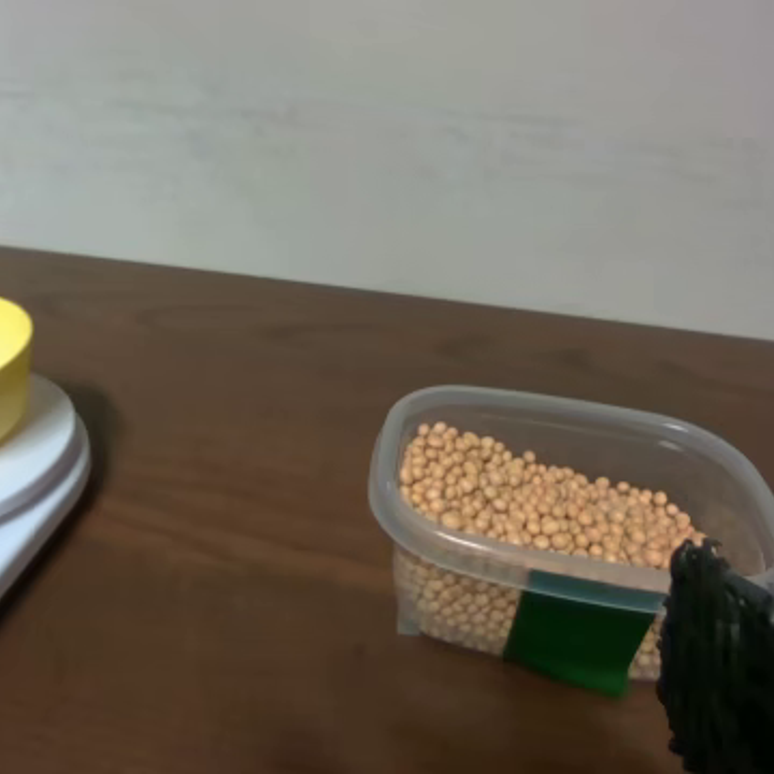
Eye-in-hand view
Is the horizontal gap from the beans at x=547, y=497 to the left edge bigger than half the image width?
yes
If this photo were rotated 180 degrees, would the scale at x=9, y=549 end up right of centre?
yes
